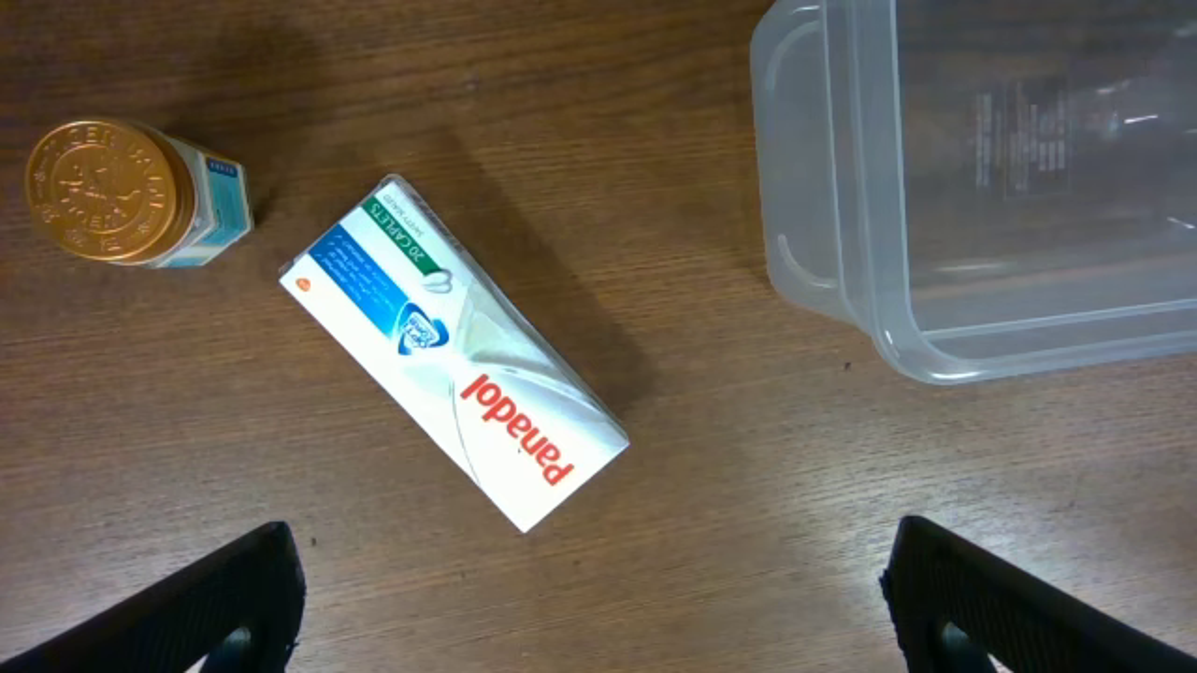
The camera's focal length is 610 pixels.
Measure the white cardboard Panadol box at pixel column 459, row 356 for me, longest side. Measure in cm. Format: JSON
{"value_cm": 11.9}
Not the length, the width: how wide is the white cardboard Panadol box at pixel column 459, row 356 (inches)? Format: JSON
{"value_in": 2.0}
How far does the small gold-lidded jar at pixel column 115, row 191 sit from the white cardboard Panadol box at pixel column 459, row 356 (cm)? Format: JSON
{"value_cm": 10.4}
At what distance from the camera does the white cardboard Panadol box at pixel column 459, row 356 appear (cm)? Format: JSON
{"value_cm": 20.2}
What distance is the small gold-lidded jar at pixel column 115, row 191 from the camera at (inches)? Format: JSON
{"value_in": 6.5}
